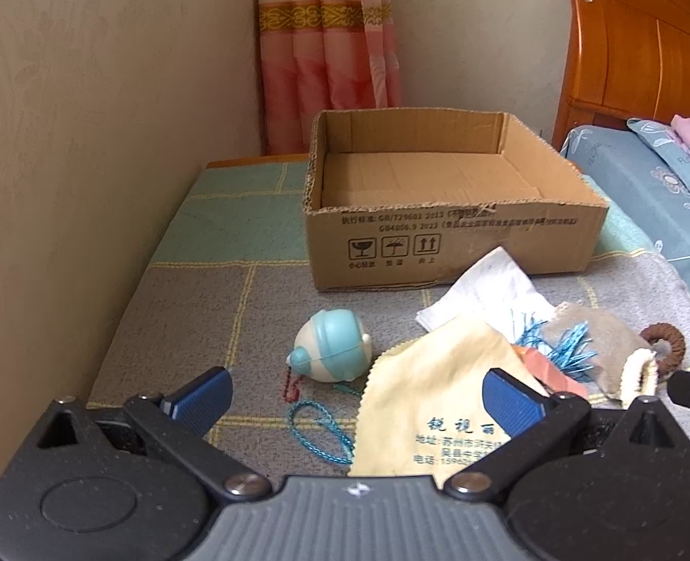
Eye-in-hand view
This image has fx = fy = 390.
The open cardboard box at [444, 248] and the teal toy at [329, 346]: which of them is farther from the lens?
open cardboard box
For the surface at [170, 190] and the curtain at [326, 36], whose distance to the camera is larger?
curtain at [326, 36]
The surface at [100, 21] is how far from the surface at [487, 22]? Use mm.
1176
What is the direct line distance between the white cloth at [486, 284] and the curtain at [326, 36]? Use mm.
695
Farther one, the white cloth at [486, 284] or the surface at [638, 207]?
surface at [638, 207]
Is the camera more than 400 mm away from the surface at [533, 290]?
No.
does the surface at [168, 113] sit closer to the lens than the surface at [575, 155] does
Yes.
